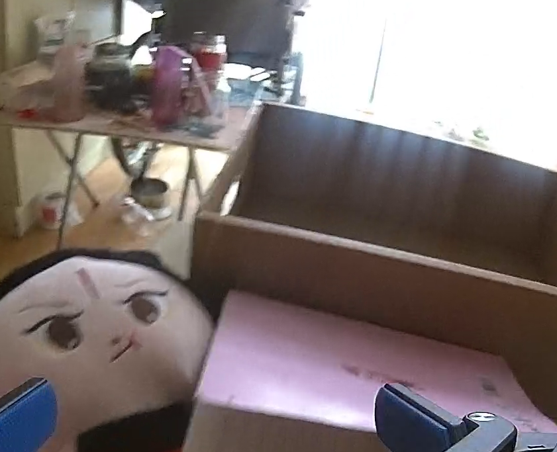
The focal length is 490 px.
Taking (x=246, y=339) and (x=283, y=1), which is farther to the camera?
(x=283, y=1)

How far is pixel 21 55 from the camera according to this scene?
43.70 inches

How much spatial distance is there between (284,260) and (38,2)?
1216 mm

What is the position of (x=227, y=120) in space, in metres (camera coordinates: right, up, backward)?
(-0.107, 0.228, -1.055)

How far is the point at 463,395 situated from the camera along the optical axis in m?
0.244

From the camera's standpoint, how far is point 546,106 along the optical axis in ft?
5.463

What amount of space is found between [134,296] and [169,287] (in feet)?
0.088

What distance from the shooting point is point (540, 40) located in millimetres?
1746

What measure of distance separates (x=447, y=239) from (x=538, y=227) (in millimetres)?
118

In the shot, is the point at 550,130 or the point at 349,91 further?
the point at 349,91

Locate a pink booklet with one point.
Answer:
(334, 375)

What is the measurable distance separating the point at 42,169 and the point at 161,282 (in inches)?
49.80

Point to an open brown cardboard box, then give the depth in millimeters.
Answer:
[413,289], 286 millimeters

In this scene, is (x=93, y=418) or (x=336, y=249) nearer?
(x=93, y=418)

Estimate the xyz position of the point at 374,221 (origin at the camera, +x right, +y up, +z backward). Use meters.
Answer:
(0.110, 0.006, -0.561)

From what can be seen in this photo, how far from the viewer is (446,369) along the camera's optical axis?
26.8 cm

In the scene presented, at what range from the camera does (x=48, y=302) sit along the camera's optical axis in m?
0.227

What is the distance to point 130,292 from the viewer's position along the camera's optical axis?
0.250 meters

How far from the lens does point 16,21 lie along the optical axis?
105.0cm
